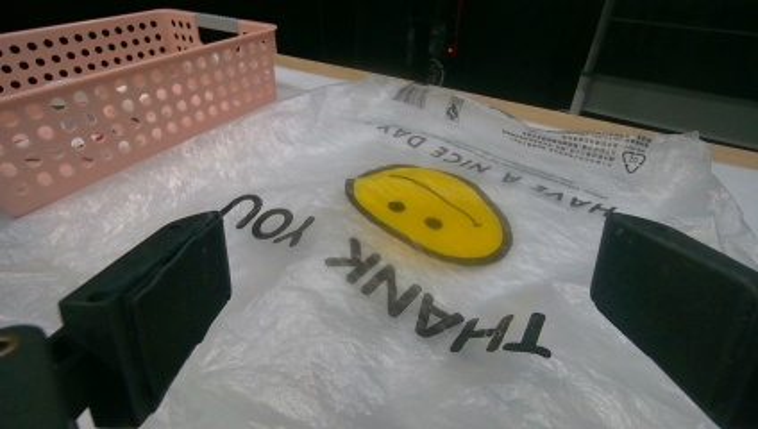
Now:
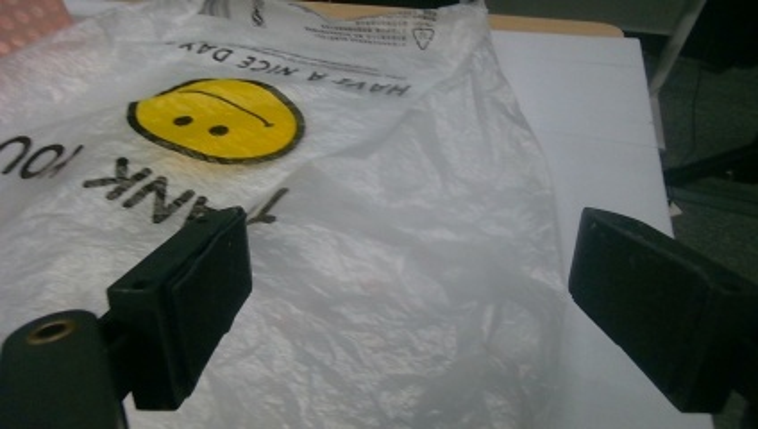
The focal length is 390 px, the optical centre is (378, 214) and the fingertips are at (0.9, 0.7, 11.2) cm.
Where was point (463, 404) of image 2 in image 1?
out of view
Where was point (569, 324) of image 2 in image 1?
out of view
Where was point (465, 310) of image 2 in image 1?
out of view
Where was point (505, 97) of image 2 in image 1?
[748, 246]
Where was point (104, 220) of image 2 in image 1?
[349, 305]
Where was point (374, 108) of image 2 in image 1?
[581, 225]
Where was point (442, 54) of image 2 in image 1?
[651, 180]
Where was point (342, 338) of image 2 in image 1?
out of view
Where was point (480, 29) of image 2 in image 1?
[700, 164]
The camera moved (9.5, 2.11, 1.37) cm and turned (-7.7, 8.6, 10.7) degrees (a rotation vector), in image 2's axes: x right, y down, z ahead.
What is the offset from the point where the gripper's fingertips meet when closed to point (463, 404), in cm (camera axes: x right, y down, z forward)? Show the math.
Match in image 1: out of view, so can't triangulate
Depth ≈ 13.3 cm
Right of the camera = (x - centre x) × depth / focal length = (463 - 378) × 13.3 / 390 = 2.9 cm
Down from the camera = (y - centre y) × depth / focal length = (404 - 214) × 13.3 / 390 = 6.5 cm
From the fingertips = (right, down, depth) - fingertips = (2.9, 6.5, 13.3) - (0.9, 0.7, 11.2) = (2.0, 5.8, 2.1) cm
Between the fingers? no
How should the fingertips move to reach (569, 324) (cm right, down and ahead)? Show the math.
Match in image 1: out of view, so can't triangulate
Depth ≈ 15.6 cm
Right of the camera = (x - centre x) × depth / focal length = (569 - 378) × 15.6 / 390 = 7.6 cm
Down from the camera = (y - centre y) × depth / focal length = (324 - 214) × 15.6 / 390 = 4.4 cm
From the fingertips = (right, down, depth) - fingertips = (7.6, 4.4, 15.6) - (0.9, 0.7, 11.2) = (6.7, 3.7, 4.4) cm
Between the fingers? no
